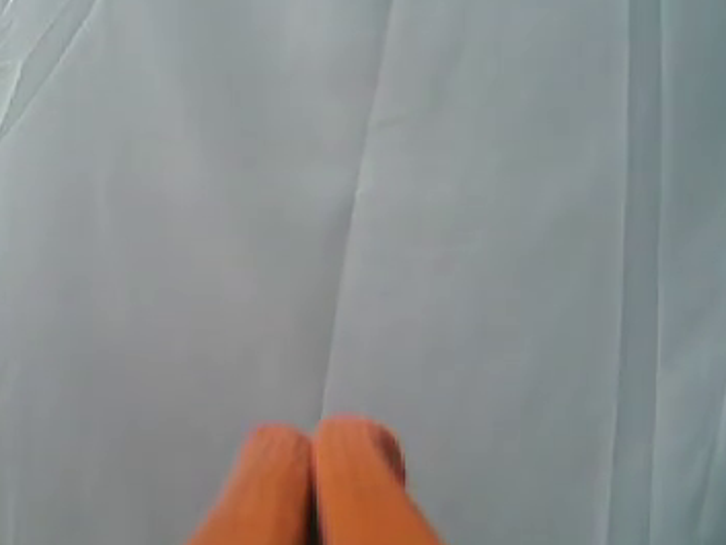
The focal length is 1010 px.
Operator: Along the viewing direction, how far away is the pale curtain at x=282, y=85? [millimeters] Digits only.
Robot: 622
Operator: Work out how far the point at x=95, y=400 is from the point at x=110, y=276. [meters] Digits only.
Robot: 0.09
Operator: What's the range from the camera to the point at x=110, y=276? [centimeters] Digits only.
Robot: 65
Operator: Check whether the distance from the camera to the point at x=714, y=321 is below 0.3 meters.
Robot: no
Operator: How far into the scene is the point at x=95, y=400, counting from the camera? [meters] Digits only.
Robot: 0.67
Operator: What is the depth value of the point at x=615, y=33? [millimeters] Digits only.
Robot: 617
